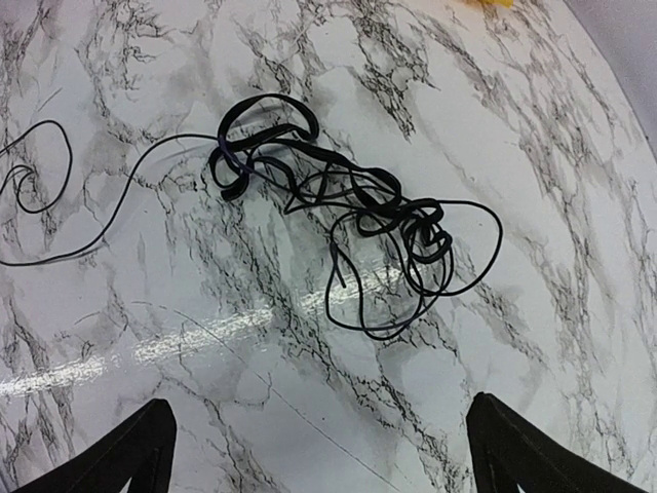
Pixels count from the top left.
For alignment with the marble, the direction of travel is right.
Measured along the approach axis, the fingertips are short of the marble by 215 millimeters.
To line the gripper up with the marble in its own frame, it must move 78 millimeters up.
